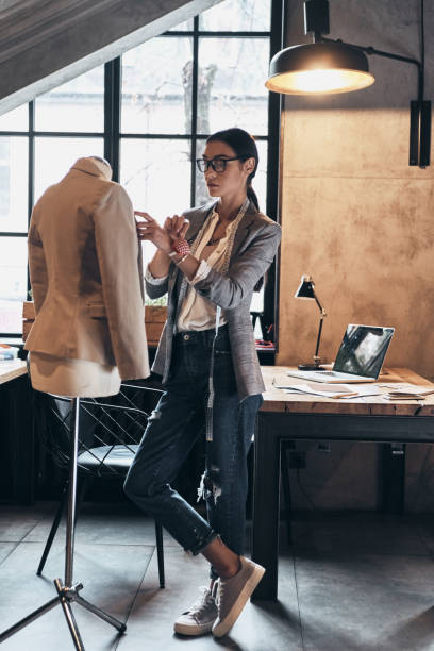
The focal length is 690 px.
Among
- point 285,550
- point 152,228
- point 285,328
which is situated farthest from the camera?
point 285,328

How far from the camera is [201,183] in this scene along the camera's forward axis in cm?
411

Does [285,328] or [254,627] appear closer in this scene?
[254,627]

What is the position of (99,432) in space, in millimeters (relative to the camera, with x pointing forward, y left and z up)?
(3924, 669, -608)

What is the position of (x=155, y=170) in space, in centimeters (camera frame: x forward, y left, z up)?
(411, 36, 92)

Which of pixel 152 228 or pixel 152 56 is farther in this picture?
pixel 152 56

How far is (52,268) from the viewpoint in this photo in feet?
7.00

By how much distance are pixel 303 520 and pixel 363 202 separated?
1.77 metres

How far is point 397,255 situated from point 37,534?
7.88 ft

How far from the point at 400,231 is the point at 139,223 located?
6.73 ft

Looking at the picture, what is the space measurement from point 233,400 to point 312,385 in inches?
30.3

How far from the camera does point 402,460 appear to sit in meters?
3.79

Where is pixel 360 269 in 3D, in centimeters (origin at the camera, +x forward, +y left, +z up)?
(384, -80, 31)

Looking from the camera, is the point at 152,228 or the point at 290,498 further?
the point at 290,498

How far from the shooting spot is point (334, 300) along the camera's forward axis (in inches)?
152

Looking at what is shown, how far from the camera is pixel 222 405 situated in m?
2.36

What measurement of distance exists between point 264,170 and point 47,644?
278 centimetres

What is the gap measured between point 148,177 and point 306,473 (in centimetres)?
196

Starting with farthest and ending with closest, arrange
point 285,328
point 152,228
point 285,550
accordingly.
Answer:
1. point 285,328
2. point 285,550
3. point 152,228

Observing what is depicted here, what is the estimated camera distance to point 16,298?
4195 mm

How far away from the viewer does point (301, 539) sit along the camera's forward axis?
3451 millimetres

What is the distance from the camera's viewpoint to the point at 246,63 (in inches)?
159

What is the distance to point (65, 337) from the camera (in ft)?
6.86
